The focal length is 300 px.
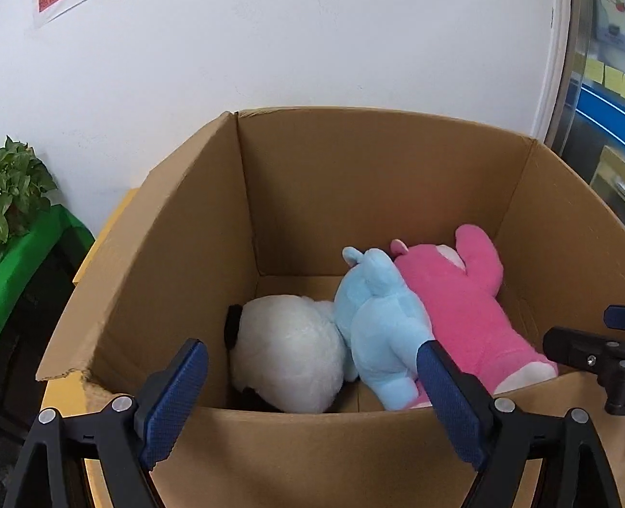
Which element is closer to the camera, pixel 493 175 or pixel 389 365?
pixel 389 365

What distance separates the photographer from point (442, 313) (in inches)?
12.23

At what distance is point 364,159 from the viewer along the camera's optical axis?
0.366m

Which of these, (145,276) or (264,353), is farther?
(264,353)

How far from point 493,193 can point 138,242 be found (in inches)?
17.79

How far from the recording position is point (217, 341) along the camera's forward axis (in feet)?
0.944

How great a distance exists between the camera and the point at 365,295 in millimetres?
308

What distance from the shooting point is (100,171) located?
2.376ft

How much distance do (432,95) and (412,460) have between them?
714 millimetres

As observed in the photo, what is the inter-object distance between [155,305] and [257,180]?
0.845 feet

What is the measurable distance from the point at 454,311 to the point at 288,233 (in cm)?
26.4

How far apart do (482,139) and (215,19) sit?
58.8cm

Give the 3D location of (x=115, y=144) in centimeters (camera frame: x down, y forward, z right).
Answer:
(-31.5, 67.1, -56.0)

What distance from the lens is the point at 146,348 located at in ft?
0.497

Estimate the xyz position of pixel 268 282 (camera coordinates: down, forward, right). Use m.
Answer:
(0.047, 0.498, -0.075)

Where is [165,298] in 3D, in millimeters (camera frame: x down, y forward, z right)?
(30, 183, -100)

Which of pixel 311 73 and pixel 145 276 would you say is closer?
pixel 145 276

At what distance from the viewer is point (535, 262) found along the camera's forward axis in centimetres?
32.7

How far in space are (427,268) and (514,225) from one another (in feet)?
0.566

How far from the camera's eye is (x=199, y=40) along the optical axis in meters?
0.510

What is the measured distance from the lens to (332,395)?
1.027 ft

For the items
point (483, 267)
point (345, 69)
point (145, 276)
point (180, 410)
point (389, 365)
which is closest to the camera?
point (180, 410)

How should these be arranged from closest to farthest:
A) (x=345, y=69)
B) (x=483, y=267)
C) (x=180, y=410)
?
(x=180, y=410)
(x=483, y=267)
(x=345, y=69)
